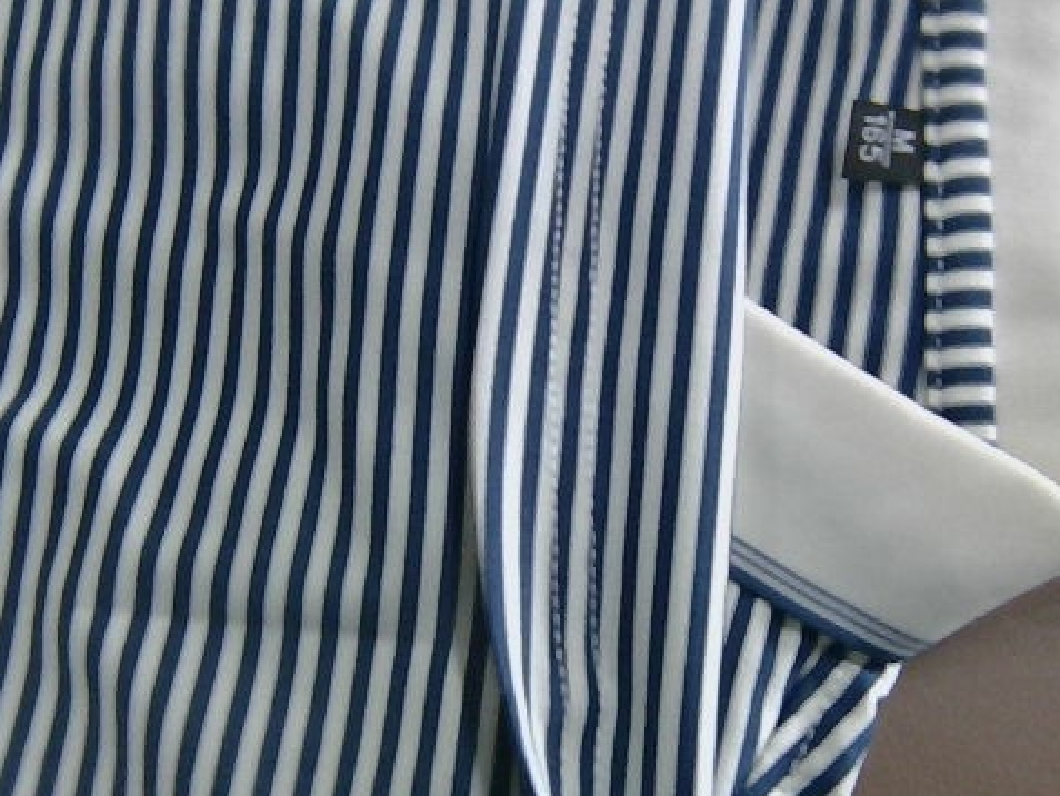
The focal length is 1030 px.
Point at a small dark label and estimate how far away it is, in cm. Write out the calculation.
Pixel: (885, 134)
Endpoints: (880, 182), (892, 107)
Size in the image = √((892 - 880)² + (182 - 107)²) = 76 px
True size ≈ 1.3 cm
Distance from the camera = focal length · true size / size in the image = 1030 · 1.3 / 76 = 17.6 cm
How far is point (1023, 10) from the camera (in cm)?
18.2
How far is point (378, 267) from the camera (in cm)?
17.7
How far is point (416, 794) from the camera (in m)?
0.162
